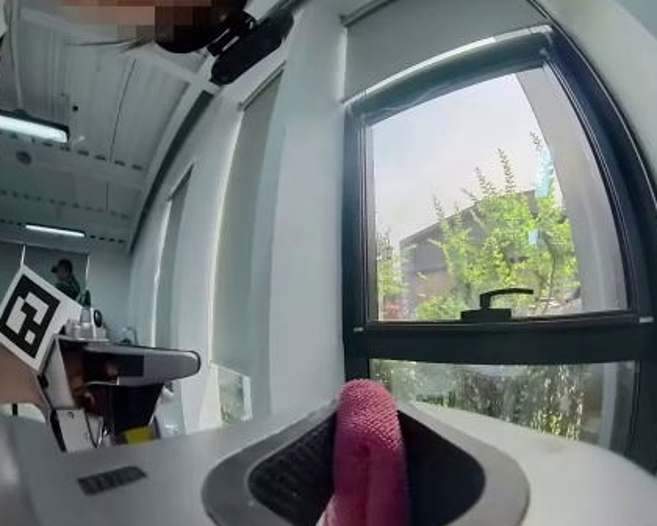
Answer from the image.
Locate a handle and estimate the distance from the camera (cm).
[485, 310], 45.6 centimetres
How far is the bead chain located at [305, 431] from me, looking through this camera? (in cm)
I don't see any bead chain in this image.
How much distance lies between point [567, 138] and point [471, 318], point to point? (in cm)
58.3 centimetres
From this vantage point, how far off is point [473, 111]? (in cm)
61.9 centimetres
